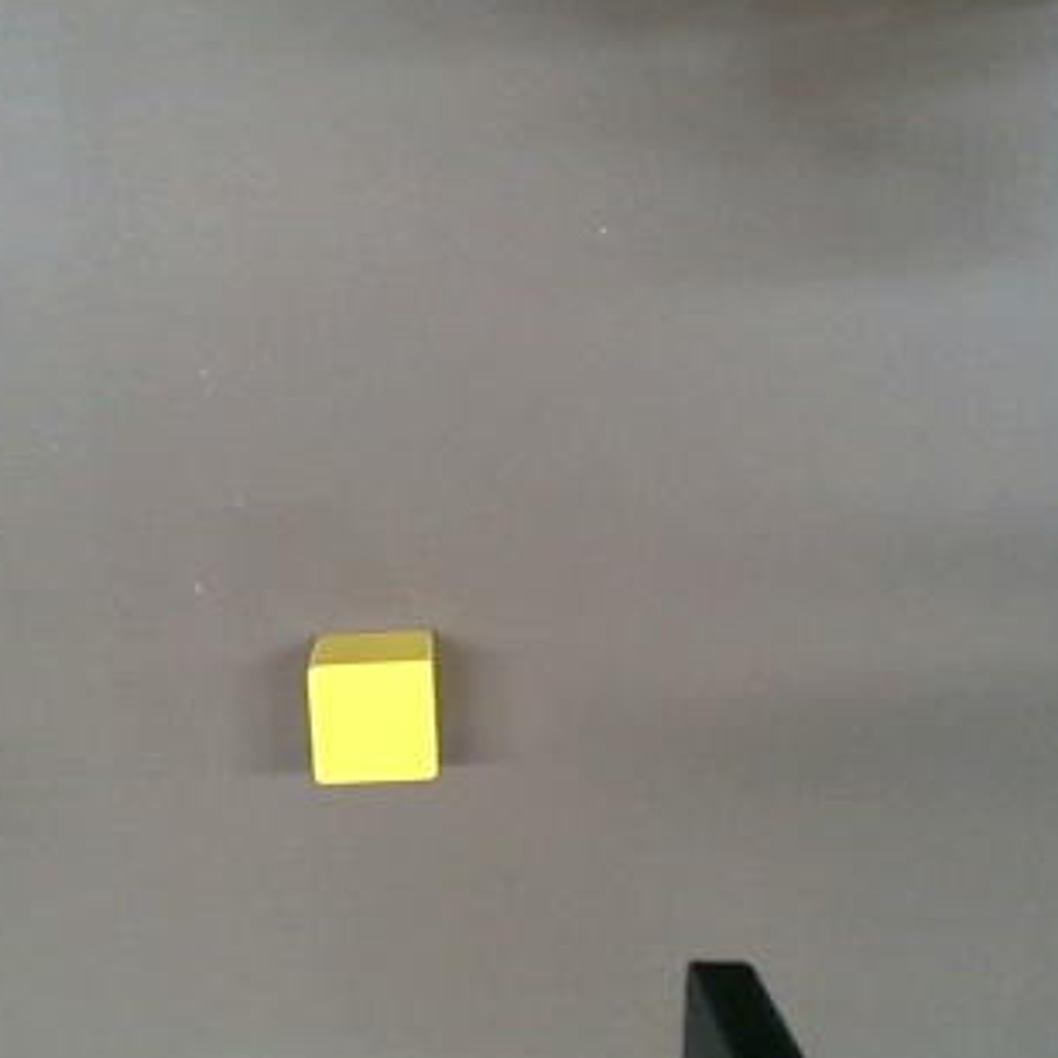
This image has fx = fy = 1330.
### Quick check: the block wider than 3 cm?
yep

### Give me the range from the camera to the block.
51 cm

